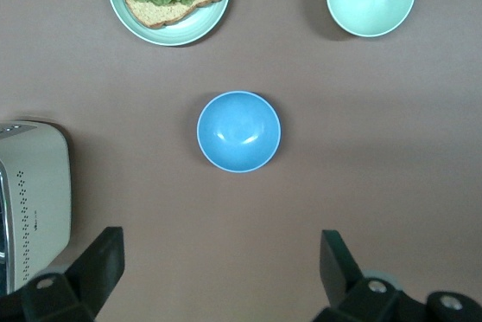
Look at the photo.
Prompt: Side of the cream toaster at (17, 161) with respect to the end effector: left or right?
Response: Going by the photo, left.

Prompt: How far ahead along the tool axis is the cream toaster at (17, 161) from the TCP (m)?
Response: It's 0.296 m.

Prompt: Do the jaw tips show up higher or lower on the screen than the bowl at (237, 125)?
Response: The jaw tips are lower in the 2D image.

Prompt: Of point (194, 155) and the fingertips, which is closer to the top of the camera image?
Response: Point (194, 155) is nearer the top of the camera image than the fingertips.

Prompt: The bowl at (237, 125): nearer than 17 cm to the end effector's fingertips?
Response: No.

